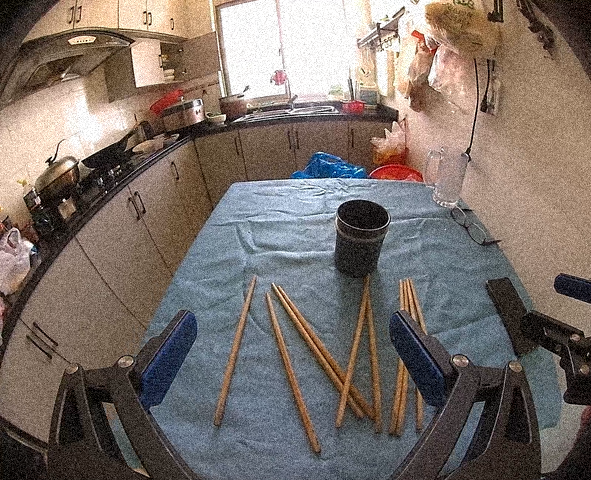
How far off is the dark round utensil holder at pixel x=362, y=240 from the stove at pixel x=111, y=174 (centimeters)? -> about 119.6 centimeters
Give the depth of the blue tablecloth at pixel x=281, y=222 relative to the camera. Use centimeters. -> about 49.2 centimeters
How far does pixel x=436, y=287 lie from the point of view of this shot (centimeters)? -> about 32.0 centimeters
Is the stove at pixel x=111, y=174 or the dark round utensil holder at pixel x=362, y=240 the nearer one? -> the dark round utensil holder
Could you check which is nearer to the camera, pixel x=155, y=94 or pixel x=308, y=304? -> pixel x=308, y=304
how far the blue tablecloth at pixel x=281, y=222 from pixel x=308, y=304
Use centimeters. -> about 22.2 centimeters
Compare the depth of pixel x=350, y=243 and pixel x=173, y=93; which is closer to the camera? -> pixel x=350, y=243
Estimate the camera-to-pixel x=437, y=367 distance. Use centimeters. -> about 6.3 centimeters
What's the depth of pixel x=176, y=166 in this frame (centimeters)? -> about 122.5 centimeters
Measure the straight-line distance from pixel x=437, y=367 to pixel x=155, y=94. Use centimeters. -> about 235.6 centimeters
